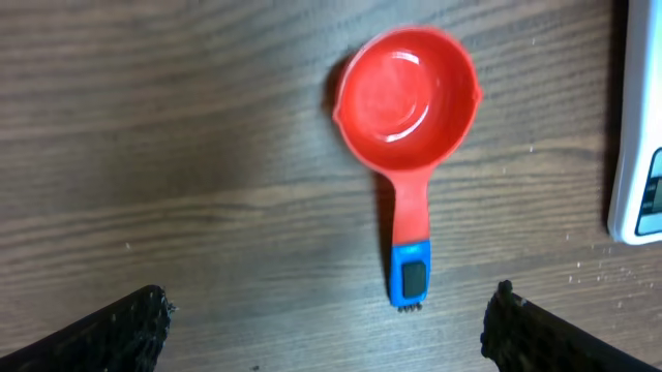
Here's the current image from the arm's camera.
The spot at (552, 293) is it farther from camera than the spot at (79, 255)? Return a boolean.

true

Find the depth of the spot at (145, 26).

~15.7 centimeters

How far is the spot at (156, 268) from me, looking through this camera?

~18.5 centimeters

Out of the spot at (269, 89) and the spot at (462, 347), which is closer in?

the spot at (269, 89)

